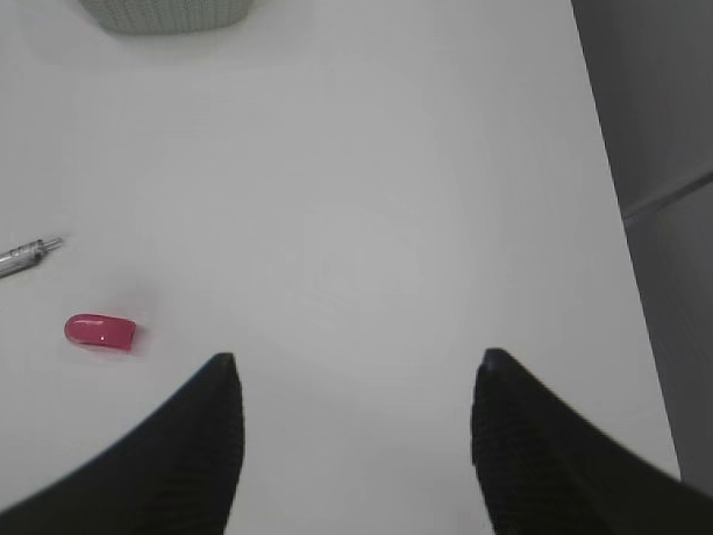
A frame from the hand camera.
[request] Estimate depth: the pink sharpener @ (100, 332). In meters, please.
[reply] Depth: 0.356 meters.
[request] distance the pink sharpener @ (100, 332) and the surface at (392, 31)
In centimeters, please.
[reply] roughly 33.4 centimeters
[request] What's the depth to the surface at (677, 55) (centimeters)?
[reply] It's roughly 59.6 centimeters from the lens.
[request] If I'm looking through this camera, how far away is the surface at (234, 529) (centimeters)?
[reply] Roughly 37.3 centimeters.
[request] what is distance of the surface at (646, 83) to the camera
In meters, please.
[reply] Its depth is about 0.644 meters.
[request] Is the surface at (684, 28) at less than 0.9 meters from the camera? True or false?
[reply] true
